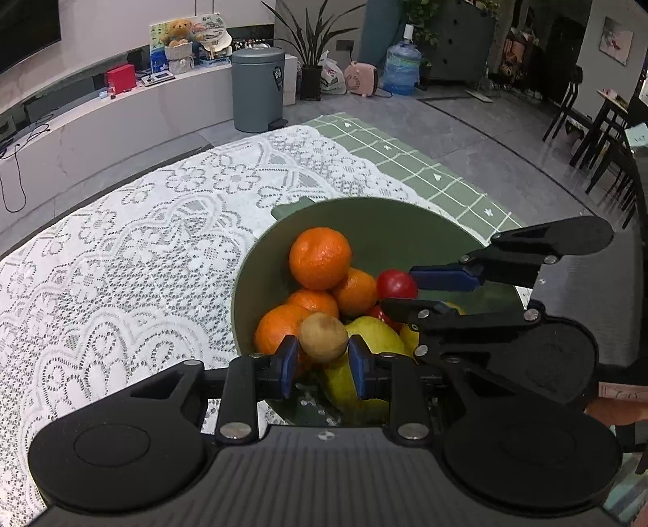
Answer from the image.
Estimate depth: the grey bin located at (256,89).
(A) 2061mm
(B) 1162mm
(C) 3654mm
B
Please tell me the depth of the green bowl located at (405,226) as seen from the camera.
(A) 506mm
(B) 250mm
B
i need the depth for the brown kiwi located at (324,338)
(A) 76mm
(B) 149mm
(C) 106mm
B
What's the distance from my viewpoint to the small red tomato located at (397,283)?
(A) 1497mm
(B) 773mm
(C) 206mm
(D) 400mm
C
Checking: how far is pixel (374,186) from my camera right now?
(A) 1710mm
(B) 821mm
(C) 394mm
C
